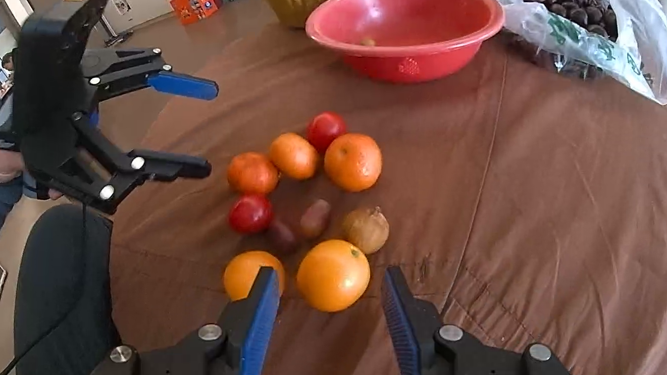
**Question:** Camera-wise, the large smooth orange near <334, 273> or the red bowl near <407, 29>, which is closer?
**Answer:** The large smooth orange is in front.

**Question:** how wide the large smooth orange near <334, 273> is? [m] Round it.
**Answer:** 0.04m, roughly.

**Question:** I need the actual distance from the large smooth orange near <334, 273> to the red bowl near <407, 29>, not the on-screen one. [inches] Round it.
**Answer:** It comes to 12in.

